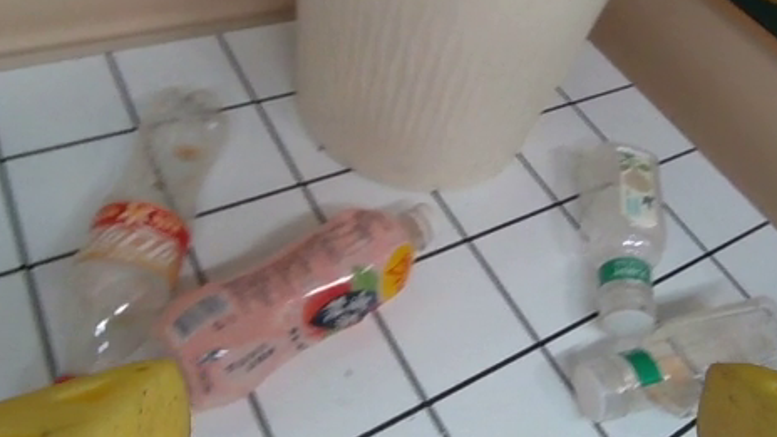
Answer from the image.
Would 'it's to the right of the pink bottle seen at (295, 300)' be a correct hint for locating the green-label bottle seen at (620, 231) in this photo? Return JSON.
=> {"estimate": "yes"}
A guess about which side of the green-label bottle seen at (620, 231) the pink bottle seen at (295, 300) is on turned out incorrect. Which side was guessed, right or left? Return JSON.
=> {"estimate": "right"}
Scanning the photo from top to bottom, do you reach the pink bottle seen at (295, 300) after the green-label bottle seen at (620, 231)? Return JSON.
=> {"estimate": "yes"}
